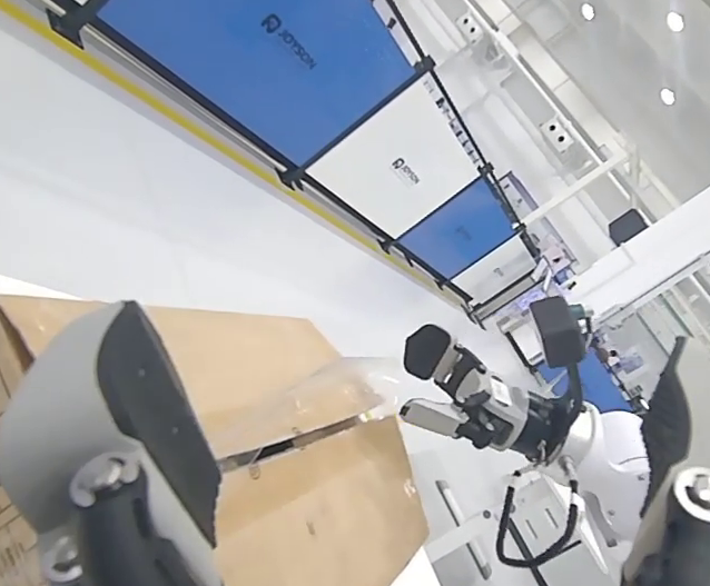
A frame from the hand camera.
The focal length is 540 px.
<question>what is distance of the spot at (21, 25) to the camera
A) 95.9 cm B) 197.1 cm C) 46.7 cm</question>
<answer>B</answer>
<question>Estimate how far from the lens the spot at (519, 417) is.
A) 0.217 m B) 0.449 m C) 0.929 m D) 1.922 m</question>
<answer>B</answer>
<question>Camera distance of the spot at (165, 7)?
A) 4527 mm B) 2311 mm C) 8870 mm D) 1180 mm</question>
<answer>B</answer>
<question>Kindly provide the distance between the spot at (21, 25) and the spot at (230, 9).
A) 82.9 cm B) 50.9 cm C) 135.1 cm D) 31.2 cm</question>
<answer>A</answer>
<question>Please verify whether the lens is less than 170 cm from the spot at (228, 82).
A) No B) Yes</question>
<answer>A</answer>
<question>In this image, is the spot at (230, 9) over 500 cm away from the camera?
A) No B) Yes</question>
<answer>A</answer>
